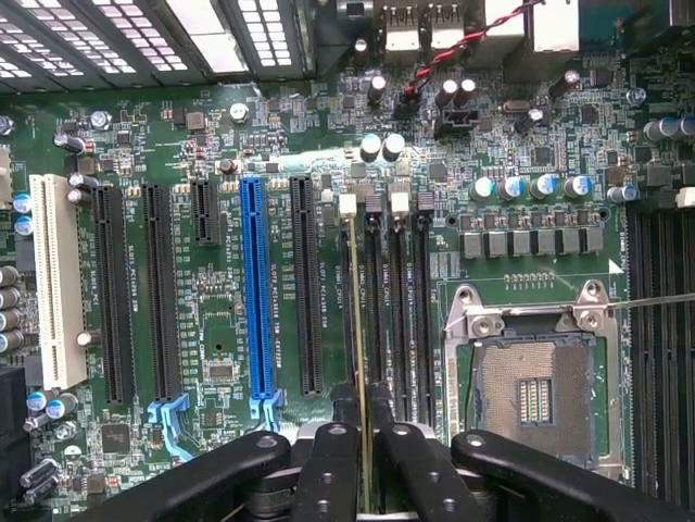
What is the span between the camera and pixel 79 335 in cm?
17.2

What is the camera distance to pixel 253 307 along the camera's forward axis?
175mm

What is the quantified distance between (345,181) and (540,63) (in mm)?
89

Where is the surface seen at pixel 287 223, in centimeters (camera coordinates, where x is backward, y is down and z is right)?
(-18.3, -1.8, -2.5)

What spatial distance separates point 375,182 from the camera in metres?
0.183

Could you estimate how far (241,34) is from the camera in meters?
0.144

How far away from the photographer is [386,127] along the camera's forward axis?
18.3 cm

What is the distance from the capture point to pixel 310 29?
0.149 m

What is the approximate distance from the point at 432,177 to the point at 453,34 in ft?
0.185

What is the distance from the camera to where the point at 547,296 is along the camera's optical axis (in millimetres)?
185

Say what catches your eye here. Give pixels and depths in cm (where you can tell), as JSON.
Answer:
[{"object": "gpu", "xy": [356, 325]}, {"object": "processor socket", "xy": [532, 390], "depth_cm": 18.4}]

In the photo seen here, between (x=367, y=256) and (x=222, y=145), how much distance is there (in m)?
0.078

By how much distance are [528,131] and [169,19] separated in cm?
14.5

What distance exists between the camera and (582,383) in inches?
7.25

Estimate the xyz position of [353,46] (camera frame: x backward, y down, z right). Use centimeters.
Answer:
(-17.8, -9.2, 0.3)
